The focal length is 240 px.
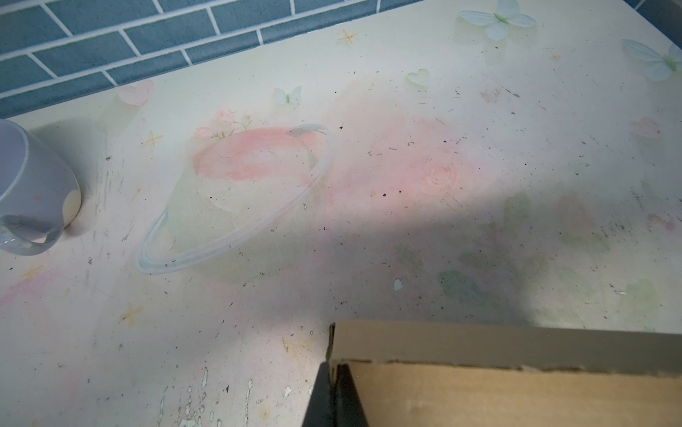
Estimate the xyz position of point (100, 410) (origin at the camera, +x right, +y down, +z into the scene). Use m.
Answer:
(-0.224, 0.159, 0.230)

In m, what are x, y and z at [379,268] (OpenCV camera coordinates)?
(0.052, 0.037, 0.265)

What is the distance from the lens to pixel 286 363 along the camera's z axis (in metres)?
0.238

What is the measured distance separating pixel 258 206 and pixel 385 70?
0.274 m

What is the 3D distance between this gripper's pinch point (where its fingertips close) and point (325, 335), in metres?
0.158

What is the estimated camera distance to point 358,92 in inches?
13.87

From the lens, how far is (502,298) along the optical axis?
0.251m

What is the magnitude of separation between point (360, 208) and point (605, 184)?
300 mm

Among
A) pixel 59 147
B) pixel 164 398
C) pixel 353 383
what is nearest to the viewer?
pixel 353 383

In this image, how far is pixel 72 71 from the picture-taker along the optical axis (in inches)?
14.44

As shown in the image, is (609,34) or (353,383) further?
(609,34)

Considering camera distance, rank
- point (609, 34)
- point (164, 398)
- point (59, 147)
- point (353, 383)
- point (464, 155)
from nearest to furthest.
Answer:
point (353, 383)
point (164, 398)
point (464, 155)
point (59, 147)
point (609, 34)

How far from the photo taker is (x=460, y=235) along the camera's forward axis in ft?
0.902

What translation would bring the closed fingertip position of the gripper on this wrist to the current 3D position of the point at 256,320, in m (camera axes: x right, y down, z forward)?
(-0.078, 0.035, 0.158)

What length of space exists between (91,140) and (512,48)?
2.094 ft

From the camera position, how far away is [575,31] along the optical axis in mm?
381

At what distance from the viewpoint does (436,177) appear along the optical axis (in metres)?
0.301

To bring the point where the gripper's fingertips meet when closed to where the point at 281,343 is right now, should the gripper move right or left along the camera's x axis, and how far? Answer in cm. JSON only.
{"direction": "left", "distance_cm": 5.1}

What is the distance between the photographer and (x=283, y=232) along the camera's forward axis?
28.3cm

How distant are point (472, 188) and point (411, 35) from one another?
0.271 meters

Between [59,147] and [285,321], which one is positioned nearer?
[285,321]

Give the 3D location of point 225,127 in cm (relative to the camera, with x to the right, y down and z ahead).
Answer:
(-15.1, -14.0, 33.8)

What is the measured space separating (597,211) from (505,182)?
102 millimetres

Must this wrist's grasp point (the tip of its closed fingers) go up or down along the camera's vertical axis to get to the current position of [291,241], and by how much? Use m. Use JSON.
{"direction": "up", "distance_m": 0.042}

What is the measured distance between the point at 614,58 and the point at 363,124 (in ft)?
1.287

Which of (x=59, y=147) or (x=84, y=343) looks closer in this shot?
(x=84, y=343)

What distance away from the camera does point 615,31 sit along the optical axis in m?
0.378
